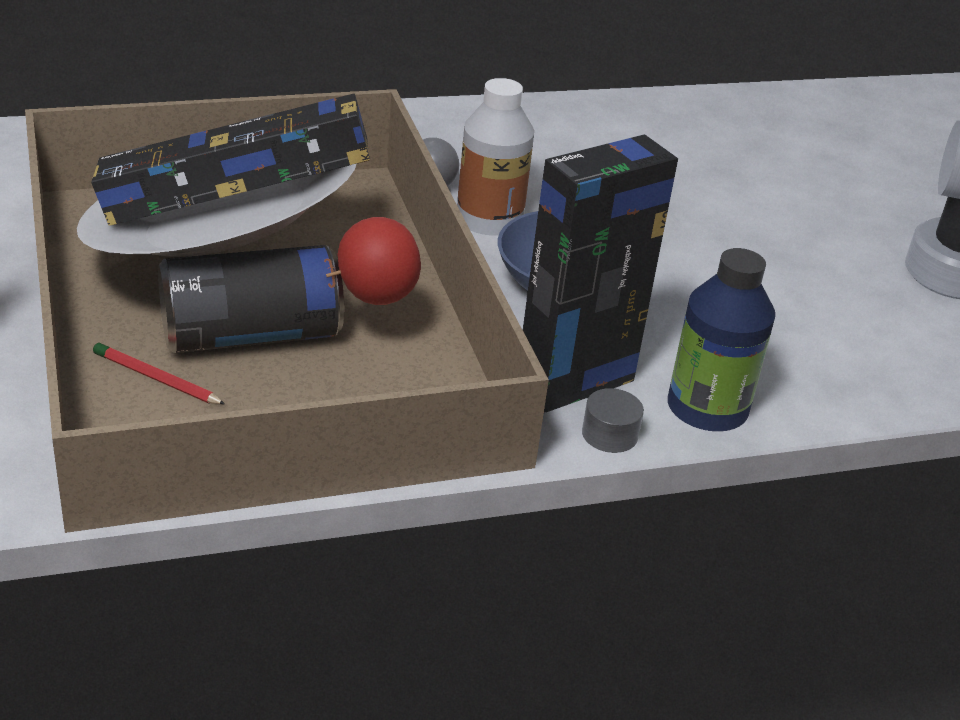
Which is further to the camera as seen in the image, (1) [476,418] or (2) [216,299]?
(2) [216,299]

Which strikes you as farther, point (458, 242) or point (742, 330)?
point (458, 242)

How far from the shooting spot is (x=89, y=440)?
2.589ft

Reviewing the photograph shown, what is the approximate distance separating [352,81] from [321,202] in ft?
5.562

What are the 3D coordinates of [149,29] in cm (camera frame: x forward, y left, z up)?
(288.6, 69.4, 69.4)

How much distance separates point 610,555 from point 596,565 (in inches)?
1.09

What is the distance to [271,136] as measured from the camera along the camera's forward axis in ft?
3.191

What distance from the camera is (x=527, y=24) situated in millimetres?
3076

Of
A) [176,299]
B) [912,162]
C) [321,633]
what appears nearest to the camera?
[176,299]

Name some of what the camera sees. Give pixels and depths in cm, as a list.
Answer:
- can (250, 298): 93.9 cm
- cylinder (612, 420): 91.6 cm

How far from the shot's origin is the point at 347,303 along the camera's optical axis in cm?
103.4

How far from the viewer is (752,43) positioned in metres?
3.102

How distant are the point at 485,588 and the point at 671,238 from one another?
698 mm

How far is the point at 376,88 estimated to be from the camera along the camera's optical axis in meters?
2.764

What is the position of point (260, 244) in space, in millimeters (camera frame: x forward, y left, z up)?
(1087, 174, 91)

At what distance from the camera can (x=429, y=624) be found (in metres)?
1.659

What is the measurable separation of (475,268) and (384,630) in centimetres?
78.4

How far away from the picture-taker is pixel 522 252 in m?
1.092
